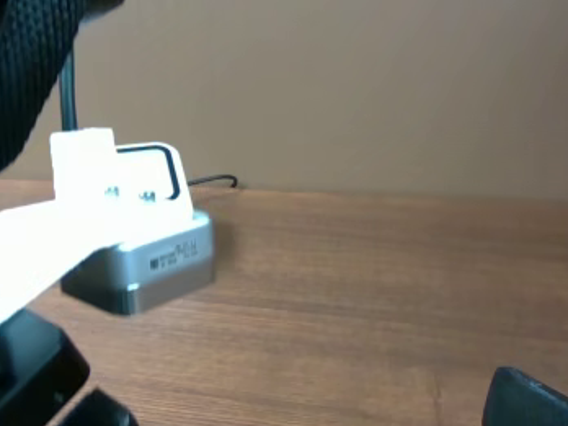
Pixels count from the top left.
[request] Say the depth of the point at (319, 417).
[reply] Roughly 34.2 cm
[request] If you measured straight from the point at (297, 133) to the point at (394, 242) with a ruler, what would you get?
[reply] Roughly 17.1 cm
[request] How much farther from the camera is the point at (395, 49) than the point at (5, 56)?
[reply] Roughly 47.7 cm
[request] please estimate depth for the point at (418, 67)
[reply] Roughly 57.5 cm
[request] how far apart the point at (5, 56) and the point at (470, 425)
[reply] Roughly 34.1 cm
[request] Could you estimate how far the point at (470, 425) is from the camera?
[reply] Roughly 34.3 cm
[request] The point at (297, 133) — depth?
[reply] Roughly 61.9 cm
